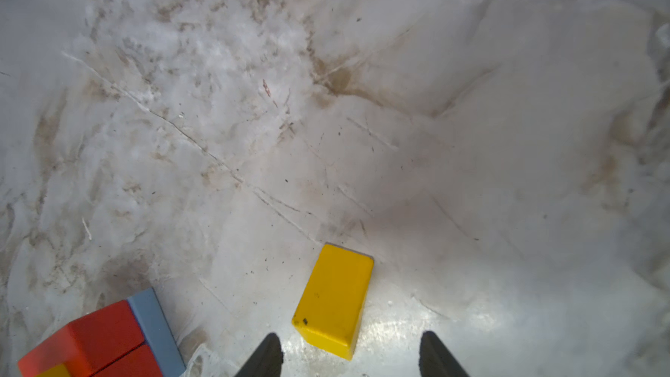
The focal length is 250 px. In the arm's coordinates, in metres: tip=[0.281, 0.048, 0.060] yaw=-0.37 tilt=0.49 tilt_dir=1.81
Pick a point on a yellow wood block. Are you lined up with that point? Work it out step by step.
Yellow wood block: pixel (327, 317)
Going straight down, the gripper lands at: (365, 310)
Gap right in the picture ≈ -0.017 m
Gap up in the picture ≈ -0.001 m
Picture right, in the arm's axes = (cos(yaw), sin(yaw)) = (cos(-0.37), sin(-0.37)) = (0.932, -0.362)
Picture up, in the arm's axes = (-sin(yaw), cos(yaw)) = (0.362, 0.932)
Move = gap right × picture right + gap up × picture up = -0.017 × (0.932, -0.362) + (-0.001) × (0.362, 0.932) = (-0.016, 0.005) m
Goal = tip + move = (0.281, 0.048) + (-0.016, 0.005) = (0.265, 0.053) m
Distance to move = √((-0.016)² + 0.005²) = 0.017 m
Lined up (within 0.02 m)? 0.017 < 0.02, so yes
